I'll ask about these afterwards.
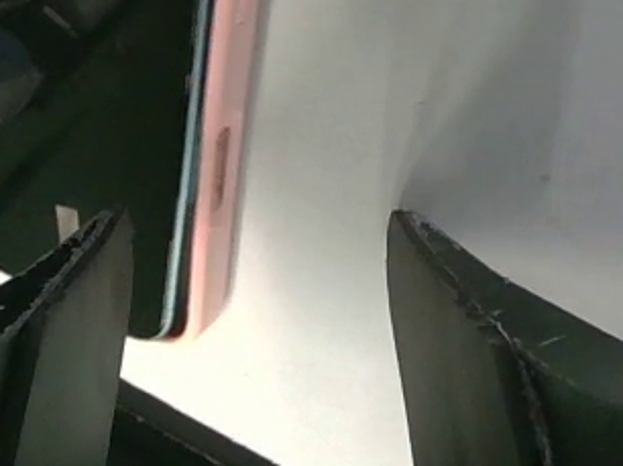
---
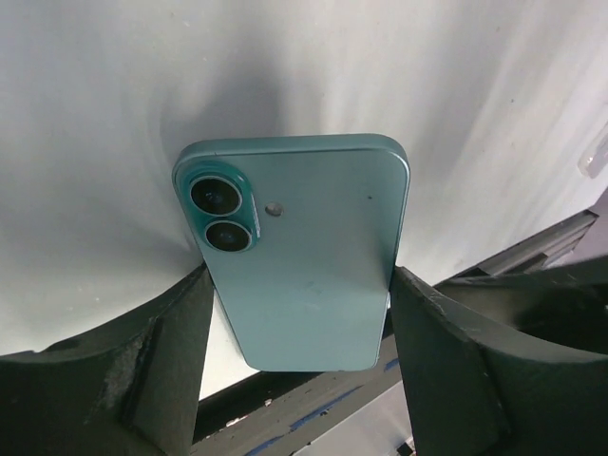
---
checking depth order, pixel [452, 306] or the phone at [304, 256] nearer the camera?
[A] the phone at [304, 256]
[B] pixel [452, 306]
[B] pixel [452, 306]
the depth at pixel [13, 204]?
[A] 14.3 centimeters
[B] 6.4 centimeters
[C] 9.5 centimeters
[C] 9.5 centimeters
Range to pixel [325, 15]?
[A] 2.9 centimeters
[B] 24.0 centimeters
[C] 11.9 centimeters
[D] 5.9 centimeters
[C] 11.9 centimeters
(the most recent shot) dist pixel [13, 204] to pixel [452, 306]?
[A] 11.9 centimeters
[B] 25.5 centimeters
[A] 11.9 centimeters
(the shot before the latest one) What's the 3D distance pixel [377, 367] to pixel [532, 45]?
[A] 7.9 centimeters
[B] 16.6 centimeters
[A] 7.9 centimeters
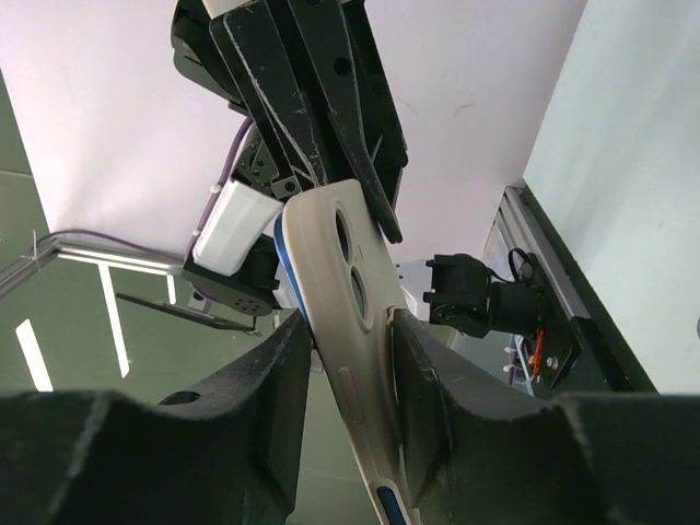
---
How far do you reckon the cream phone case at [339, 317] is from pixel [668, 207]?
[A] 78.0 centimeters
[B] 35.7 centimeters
[B] 35.7 centimeters
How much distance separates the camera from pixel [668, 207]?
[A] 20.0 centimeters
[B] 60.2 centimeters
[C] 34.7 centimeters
[C] 34.7 centimeters
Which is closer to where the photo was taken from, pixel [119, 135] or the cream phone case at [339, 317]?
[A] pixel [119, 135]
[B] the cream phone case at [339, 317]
[B] the cream phone case at [339, 317]
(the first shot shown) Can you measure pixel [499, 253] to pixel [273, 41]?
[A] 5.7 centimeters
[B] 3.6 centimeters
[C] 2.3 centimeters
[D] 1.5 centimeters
[A] 5.7 centimeters
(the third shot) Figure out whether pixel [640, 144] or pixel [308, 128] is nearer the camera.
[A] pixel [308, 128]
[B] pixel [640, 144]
[A] pixel [308, 128]
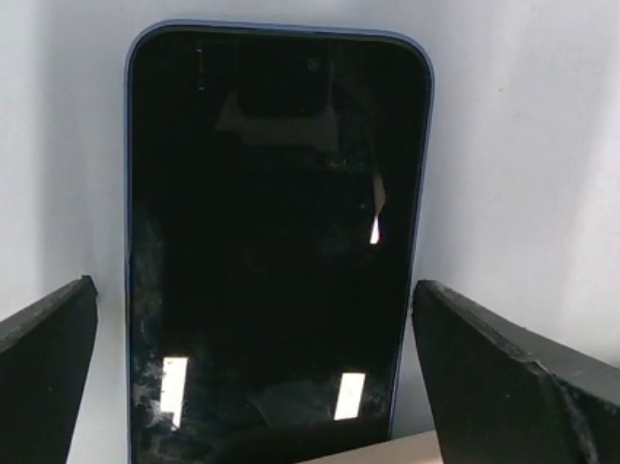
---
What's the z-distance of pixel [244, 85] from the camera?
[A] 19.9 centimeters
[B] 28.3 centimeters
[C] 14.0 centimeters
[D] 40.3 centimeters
[C] 14.0 centimeters
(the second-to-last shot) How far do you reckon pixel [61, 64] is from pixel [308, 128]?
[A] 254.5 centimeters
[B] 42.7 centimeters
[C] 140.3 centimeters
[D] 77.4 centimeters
[D] 77.4 centimeters
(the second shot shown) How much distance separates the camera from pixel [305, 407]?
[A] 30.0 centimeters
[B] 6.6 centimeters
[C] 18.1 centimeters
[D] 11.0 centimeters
[A] 30.0 centimeters
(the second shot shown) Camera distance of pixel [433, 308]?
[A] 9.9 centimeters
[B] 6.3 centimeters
[A] 9.9 centimeters
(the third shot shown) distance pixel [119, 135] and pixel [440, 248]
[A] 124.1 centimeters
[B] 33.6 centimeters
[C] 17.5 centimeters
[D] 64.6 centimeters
[D] 64.6 centimeters
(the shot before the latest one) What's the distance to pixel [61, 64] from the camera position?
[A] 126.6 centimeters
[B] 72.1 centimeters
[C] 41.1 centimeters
[B] 72.1 centimeters
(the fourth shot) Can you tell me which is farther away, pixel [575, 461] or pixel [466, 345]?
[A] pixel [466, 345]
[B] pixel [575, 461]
[A] pixel [466, 345]
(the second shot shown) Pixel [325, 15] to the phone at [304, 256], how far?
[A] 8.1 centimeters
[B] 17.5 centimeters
[A] 8.1 centimeters
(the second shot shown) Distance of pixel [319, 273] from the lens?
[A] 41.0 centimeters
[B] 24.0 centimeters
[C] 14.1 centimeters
[C] 14.1 centimeters
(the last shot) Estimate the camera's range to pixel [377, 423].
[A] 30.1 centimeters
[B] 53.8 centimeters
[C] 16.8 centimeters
[C] 16.8 centimeters
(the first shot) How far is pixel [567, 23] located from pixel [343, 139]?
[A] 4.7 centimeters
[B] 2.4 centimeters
[A] 4.7 centimeters
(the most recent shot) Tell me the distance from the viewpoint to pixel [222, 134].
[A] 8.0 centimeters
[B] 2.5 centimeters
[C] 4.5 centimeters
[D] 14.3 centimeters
[D] 14.3 centimeters
